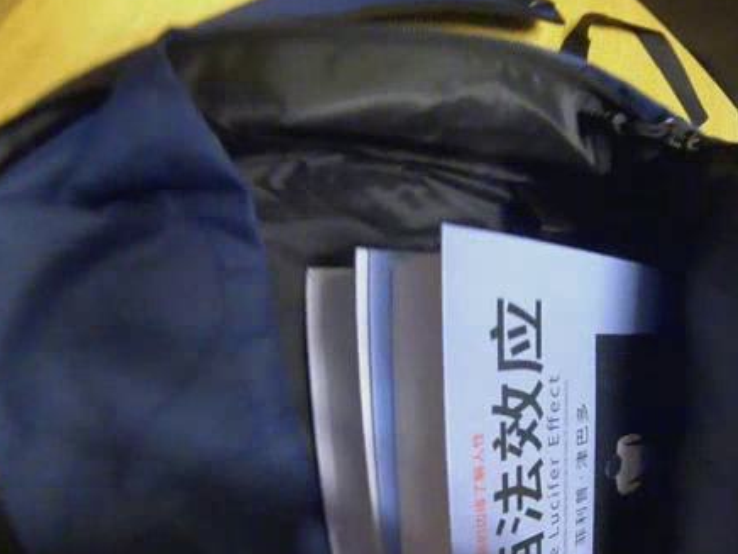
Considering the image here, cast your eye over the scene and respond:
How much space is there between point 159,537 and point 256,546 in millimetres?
35

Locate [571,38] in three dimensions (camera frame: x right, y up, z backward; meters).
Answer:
(0.120, 0.196, -0.321)

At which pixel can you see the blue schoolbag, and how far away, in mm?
(117, 343), 143 mm

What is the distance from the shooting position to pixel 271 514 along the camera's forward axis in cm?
16.4

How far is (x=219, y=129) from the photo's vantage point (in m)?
0.156

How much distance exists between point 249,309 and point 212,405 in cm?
3.6

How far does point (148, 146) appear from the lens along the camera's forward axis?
13.6 centimetres

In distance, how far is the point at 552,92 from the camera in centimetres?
16.6

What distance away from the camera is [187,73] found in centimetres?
14.1

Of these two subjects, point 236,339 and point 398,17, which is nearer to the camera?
point 236,339

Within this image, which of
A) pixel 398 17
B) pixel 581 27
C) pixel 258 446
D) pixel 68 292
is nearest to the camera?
pixel 68 292

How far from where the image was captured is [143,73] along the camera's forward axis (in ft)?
0.416

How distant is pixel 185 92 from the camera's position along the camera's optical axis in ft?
0.435

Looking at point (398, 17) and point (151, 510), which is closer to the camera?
point (151, 510)

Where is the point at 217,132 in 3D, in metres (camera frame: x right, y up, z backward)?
(-0.049, 0.052, -0.157)

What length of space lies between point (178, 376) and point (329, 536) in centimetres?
8.6

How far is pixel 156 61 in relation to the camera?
0.127m
